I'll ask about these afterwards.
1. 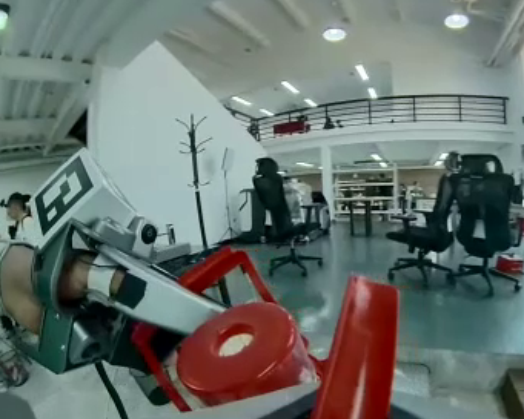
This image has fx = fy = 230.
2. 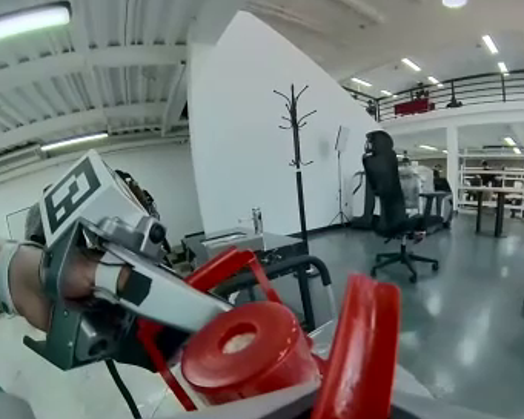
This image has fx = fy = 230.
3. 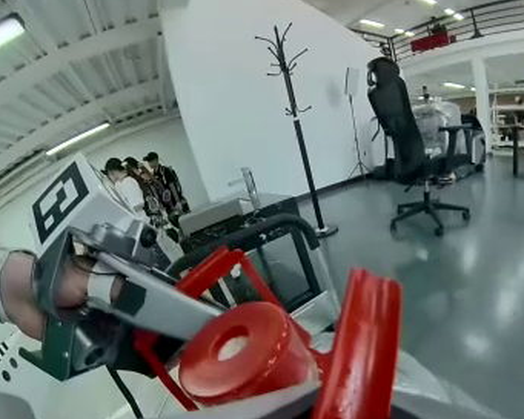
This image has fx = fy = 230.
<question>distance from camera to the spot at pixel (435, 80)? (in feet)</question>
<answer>Approximately 16.5 feet.</answer>
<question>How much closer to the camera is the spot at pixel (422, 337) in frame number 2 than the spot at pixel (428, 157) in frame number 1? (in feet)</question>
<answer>16.1 feet.</answer>
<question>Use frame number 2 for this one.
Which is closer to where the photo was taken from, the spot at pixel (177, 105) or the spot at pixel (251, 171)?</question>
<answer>The spot at pixel (251, 171).</answer>
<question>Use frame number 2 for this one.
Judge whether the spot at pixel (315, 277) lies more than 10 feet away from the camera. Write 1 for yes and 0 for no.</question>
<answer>0</answer>
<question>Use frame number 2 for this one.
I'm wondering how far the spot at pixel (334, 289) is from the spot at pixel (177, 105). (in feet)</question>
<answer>Approximately 12.0 feet.</answer>
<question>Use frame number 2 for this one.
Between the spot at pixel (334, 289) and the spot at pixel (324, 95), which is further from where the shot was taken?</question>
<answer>The spot at pixel (324, 95).</answer>
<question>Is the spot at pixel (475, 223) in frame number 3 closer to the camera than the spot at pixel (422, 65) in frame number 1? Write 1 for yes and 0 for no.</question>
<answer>1</answer>
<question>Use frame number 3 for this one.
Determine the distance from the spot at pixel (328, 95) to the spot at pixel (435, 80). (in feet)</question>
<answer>Approximately 14.1 feet.</answer>
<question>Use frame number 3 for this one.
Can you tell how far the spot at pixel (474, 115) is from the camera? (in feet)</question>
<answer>Approximately 8.2 feet.</answer>
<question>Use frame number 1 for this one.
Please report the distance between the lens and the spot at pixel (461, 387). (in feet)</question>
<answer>Approximately 2.3 feet.</answer>
